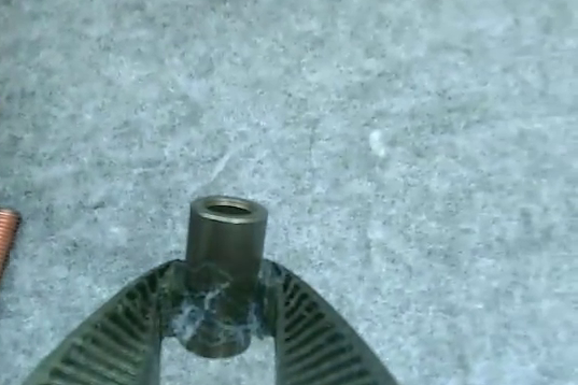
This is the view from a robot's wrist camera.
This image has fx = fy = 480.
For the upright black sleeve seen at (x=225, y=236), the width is 2 cm.
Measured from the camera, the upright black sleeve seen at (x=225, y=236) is 11 cm away.
